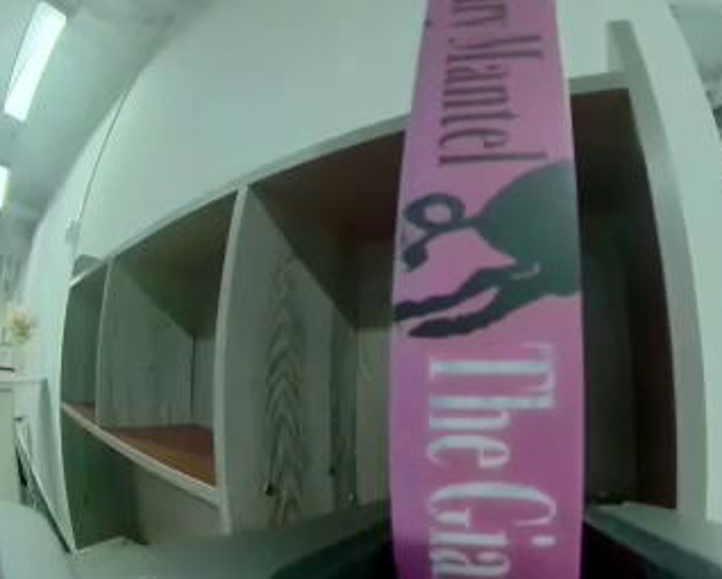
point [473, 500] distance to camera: 54 mm.
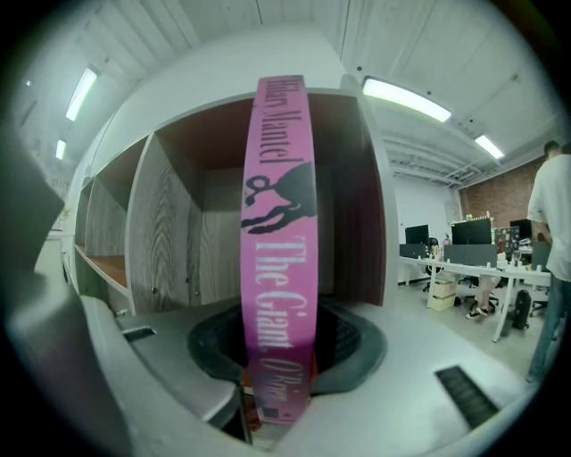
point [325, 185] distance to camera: 217 mm.
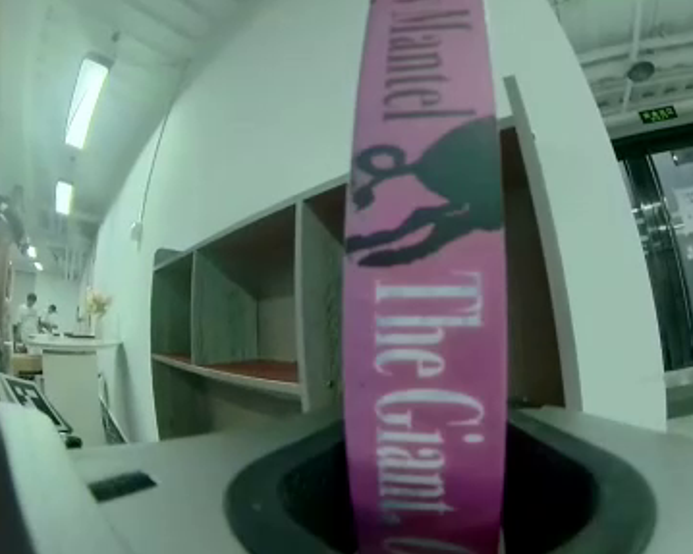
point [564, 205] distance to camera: 251 mm.
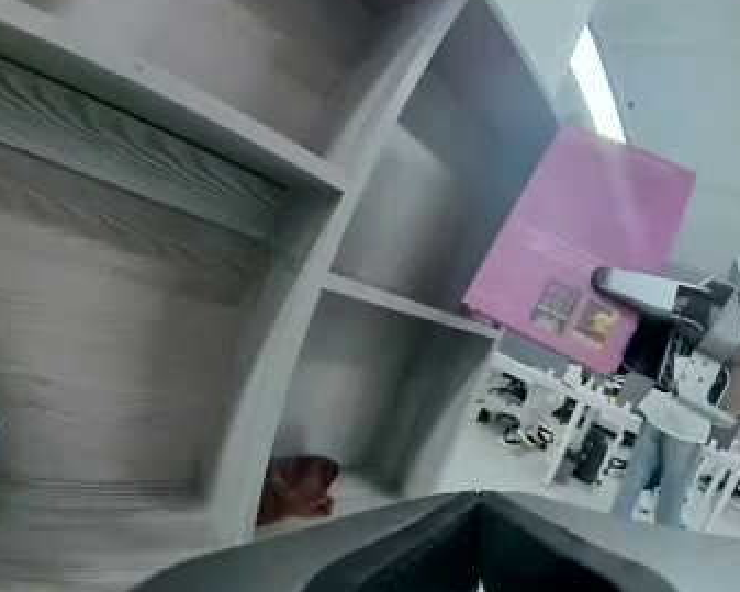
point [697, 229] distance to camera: 2500 mm.
